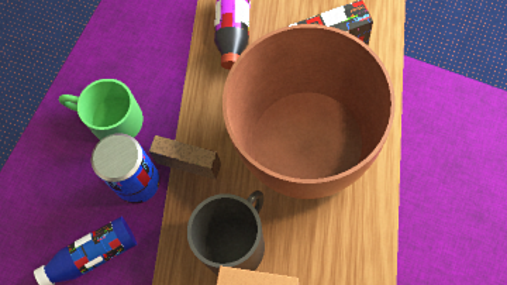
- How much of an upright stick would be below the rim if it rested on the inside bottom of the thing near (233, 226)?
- 0.12 m
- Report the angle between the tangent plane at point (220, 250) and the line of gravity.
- 90 deg
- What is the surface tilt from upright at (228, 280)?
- 90 deg
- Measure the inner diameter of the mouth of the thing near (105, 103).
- 0.07 m
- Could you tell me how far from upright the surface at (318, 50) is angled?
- 5 deg
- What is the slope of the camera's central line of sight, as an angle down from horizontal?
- 70 deg
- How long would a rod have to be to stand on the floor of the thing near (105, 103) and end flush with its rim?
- 0.06 m
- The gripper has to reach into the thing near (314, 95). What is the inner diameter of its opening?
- 0.21 m
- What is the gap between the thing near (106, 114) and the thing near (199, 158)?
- 0.05 m
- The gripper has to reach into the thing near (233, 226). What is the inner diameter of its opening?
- 0.08 m
